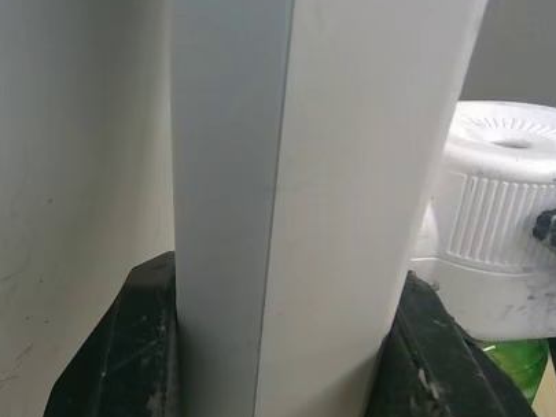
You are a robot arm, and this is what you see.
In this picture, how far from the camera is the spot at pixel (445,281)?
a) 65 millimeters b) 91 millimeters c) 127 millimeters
c
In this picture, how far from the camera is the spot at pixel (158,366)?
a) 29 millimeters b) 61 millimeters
b
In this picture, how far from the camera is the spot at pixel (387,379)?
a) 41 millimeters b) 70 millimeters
b
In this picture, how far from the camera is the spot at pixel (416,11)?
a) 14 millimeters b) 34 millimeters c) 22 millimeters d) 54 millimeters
d
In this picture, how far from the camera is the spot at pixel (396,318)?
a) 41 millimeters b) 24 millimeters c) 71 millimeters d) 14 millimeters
c
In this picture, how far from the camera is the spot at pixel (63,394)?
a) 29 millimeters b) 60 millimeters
b
